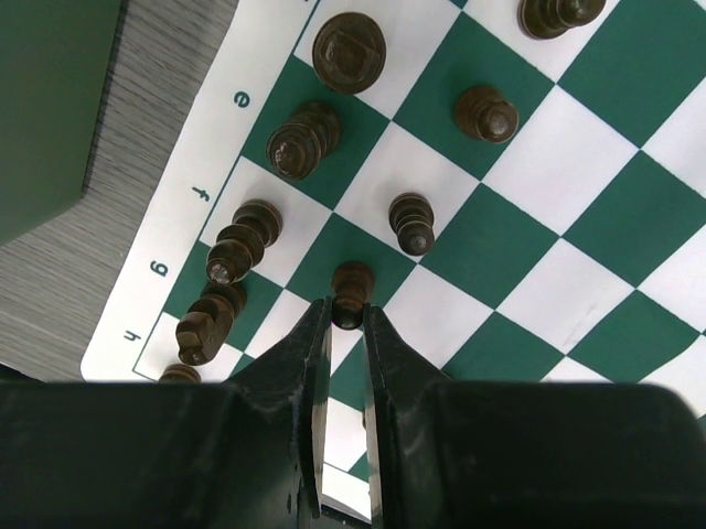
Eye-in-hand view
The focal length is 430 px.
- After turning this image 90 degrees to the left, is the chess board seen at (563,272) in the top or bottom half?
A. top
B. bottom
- A
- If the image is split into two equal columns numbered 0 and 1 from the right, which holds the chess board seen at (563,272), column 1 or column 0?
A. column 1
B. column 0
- B
